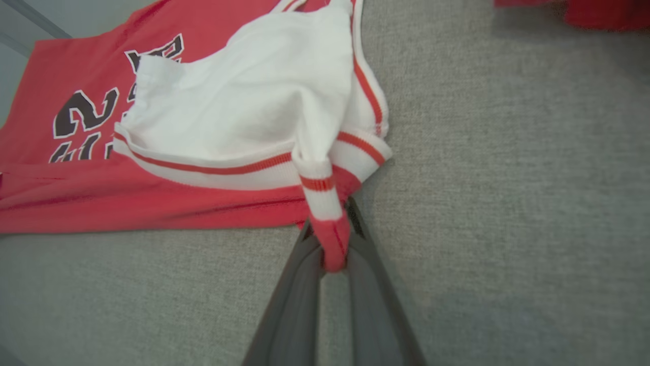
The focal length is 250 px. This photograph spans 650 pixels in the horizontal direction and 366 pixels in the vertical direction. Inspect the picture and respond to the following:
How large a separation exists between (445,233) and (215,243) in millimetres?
105

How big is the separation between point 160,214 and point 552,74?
187mm

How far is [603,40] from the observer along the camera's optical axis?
91mm

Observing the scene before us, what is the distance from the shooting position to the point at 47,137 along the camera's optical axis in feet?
0.70

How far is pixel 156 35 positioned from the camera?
0.640 feet

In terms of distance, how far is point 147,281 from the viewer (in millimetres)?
134

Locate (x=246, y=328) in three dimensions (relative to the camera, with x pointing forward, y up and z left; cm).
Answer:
(10.7, -6.4, 3.4)

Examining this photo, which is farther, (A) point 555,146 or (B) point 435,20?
(B) point 435,20

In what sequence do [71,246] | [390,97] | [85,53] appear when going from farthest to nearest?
1. [85,53]
2. [71,246]
3. [390,97]

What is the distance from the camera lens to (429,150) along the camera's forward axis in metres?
0.10

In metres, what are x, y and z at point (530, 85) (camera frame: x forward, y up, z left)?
(0.096, 0.037, -0.080)

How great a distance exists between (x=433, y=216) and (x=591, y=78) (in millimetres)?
79

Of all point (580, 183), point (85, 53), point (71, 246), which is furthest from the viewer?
point (85, 53)

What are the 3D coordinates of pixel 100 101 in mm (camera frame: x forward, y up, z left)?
(197, 65, 182)

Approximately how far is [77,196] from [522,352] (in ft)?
0.80

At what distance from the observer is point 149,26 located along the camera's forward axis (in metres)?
0.21

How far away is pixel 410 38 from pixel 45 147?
11.95 inches

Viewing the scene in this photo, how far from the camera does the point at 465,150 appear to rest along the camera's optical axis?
9.7 cm

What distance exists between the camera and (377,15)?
0.13 meters

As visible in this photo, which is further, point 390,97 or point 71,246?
point 71,246

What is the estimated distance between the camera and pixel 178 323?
0.395 feet

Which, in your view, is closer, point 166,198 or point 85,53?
point 166,198

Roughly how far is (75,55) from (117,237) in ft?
0.77
